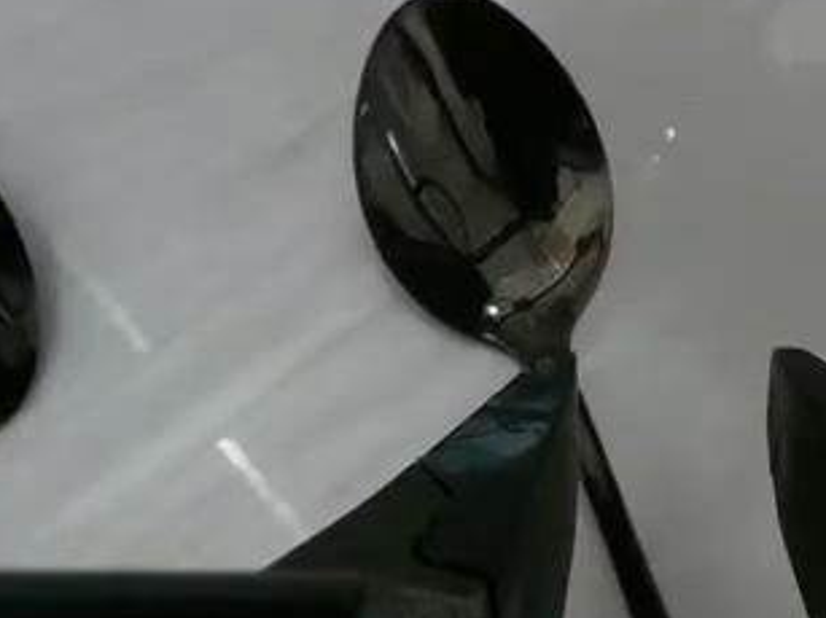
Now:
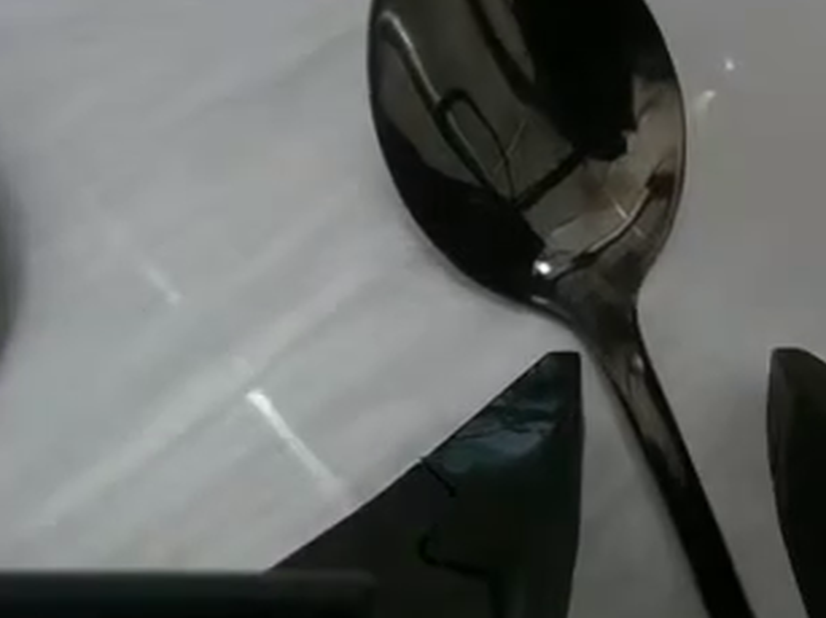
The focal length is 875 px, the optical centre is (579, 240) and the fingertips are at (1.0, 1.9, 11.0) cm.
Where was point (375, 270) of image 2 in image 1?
[352, 312]
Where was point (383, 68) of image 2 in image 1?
[366, 148]
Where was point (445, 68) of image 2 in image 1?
[416, 150]
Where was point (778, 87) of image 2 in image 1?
[706, 154]
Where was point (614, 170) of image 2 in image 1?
[551, 231]
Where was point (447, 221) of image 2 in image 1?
[416, 271]
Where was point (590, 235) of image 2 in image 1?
[530, 284]
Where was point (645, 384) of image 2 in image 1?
[577, 408]
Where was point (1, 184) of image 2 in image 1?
[42, 233]
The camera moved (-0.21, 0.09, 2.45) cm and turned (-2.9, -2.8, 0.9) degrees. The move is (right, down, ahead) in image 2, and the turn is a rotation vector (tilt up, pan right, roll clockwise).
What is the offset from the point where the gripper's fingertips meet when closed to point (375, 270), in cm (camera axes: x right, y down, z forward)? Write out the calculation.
Same point in image 1: (352, 312)
Lens distortion: small
Without the rotation = (352, 312) rotated by (2.9, 2.8, -0.9) degrees = (398, 270)
Shift in x = 398 - 375 = 23 px
Pixels from centre = 398 - 579 = -181 px
Depth = (focal length × move right - pixels from centre × move ahead) / shift = (875 × (-0.21) - (-181) × 2.45) / 23 = (-183.75 - (-443.45)) / 23 = 259.7 / 23 = 11.3 cm
Right of the camera = (x - centre x) × depth / focal length = (375 - 579) × 11.3 / 875 = -2.6 cm
Down from the camera = (y - centre y) × depth / focal length = (270 - 240) × 11.3 / 875 = 0.4 cm
From the fingertips = (right, down, depth) - fingertips = (-2.6, 0.4, 11.3) - (1.0, 1.9, 11.0) = (-3.6, -1.5, 0.3) cm
Between the fingers? maybe
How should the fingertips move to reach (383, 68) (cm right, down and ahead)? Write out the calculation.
Same point in image 1: (366, 148)
Lens distortion: small
Without the rotation = (366, 148) rotated by (2.9, 2.8, -0.9) degrees = (408, 107)
Shift in y = 107 - 68 = 39 px
Pixels from centre = 107 - 240 = -133 px
Depth = (focal length × move down - pixels from centre × move ahead) / shift = (875 × 0.09 - (-133) × 2.45) / 39 = (78.75 - (-325.85)) / 39 = 404.6 / 39 = 10.4 cm
Right of the camera = (x - centre x) × depth / focal length = (383 - 579) × 10.4 / 875 = -2.3 cm
Down from the camera = (y - centre y) × depth / focal length = (68 - 240) × 10.4 / 875 = -2.0 cm
From the fingertips = (right, down, depth) - fingertips = (-2.3, -2.0, 10.4) - (1.0, 1.9, 11.0) = (-3.3, -3.9, -0.6) cm
Between the fingers? no
